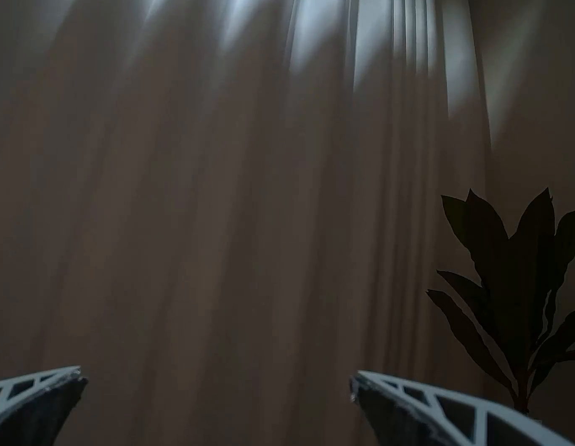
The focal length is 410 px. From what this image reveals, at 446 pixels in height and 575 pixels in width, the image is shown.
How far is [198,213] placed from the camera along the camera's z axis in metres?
0.957

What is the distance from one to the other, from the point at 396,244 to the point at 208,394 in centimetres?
64.3

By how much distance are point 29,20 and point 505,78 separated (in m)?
1.671

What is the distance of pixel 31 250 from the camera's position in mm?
802

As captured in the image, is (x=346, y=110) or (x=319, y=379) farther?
(x=346, y=110)

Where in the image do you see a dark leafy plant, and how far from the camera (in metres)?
(525, 288), 0.834 metres

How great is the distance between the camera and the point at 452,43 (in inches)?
64.39

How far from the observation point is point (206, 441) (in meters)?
0.799

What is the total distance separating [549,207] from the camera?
0.899 m

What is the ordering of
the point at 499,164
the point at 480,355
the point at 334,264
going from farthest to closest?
1. the point at 499,164
2. the point at 334,264
3. the point at 480,355

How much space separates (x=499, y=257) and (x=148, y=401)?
0.792 m

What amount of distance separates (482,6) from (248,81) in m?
1.440

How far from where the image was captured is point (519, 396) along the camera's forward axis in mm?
826

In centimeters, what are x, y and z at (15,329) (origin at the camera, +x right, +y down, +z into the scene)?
(-55.2, 21.4, 73.4)

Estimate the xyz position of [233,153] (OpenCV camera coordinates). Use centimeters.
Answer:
(-12.9, -17.5, 102.2)

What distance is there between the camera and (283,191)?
107.3 cm

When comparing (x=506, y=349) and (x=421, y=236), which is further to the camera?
(x=421, y=236)

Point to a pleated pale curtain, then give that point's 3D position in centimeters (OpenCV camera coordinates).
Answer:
(210, 136), at (-19.0, -22.4, 104.0)

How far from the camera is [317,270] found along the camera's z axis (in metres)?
1.033
